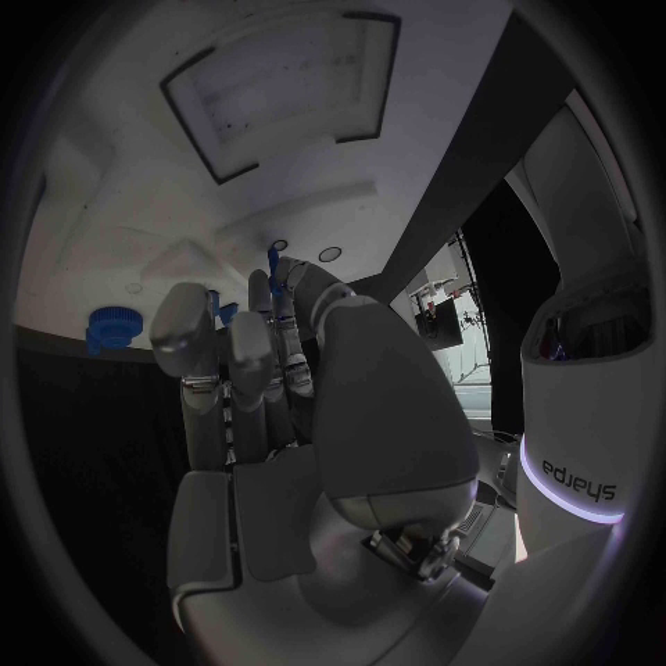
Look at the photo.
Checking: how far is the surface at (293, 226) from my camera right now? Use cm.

11.7 cm

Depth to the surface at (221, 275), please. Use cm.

14.0 cm

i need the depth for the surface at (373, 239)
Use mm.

174 mm

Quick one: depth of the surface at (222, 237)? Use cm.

10.5 cm

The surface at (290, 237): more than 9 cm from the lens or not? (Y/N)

Y

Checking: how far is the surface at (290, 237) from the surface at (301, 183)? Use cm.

3.7 cm

